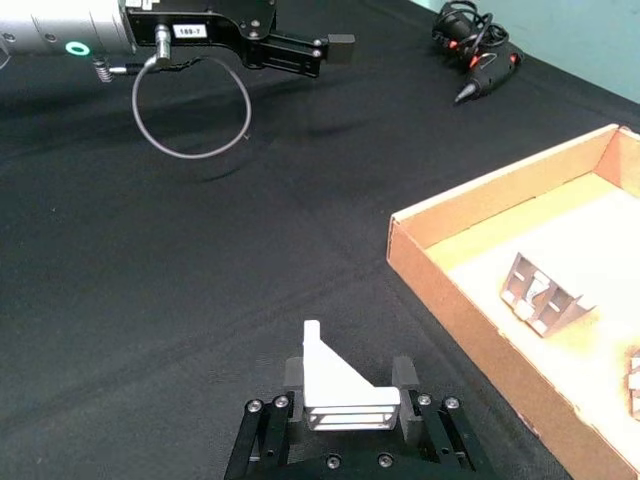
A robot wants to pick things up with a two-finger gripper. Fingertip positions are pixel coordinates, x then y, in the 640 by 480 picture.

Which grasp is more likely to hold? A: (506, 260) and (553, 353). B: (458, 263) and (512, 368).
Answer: A

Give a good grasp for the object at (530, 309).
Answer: [[485, 275], [594, 329]]

